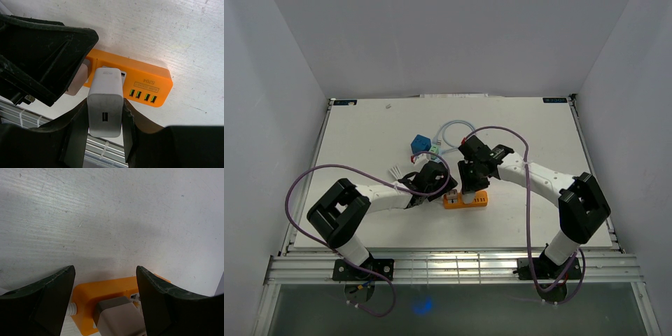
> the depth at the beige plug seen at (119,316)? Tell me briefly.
The range from the camera to the beige plug seen at (119,316) is 12.3 cm.
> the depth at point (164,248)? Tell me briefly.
The range from the camera to point (164,248) is 24.2 cm.
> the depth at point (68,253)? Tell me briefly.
The range from the camera to point (68,253) is 14.4 cm.
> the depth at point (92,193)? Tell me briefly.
The range from the camera to point (92,193) is 14.1 cm.
